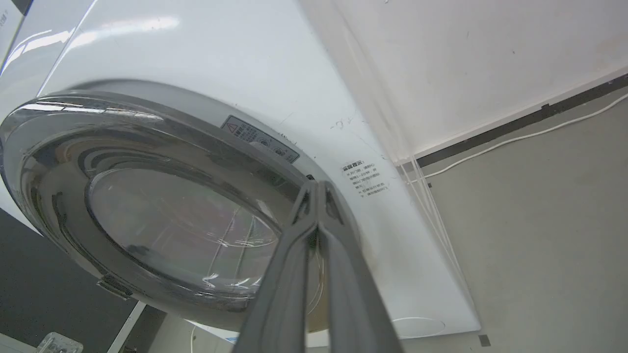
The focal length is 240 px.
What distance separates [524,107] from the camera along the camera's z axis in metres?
0.669

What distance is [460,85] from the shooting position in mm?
661

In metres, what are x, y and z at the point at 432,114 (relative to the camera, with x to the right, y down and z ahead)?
(0.365, -0.179, 0.725)

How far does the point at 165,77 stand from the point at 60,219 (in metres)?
0.282

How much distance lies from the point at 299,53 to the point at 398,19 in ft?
1.832

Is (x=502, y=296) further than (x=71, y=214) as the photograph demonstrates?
Yes

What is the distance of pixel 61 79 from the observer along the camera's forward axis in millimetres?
207

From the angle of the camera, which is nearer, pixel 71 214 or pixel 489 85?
pixel 71 214

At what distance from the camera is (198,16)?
0.535ft

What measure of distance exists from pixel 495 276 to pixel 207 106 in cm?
64.0

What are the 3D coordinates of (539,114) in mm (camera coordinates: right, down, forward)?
(655, -171, 670)

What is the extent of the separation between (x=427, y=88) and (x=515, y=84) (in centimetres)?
23.1

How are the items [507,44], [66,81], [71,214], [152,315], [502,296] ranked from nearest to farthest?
[66,81] → [71,214] → [502,296] → [507,44] → [152,315]

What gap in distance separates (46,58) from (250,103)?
0.186 m

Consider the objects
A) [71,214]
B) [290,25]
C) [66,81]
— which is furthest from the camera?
[71,214]

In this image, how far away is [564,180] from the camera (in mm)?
558

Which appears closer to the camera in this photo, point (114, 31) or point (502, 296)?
point (114, 31)

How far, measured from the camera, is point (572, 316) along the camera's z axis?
394mm

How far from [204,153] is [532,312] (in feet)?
2.043

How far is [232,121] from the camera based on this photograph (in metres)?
0.198

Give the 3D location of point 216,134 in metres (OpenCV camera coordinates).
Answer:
(-0.071, -0.029, 0.178)

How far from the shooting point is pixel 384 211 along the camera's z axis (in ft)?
0.837

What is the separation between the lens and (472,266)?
1.803 feet
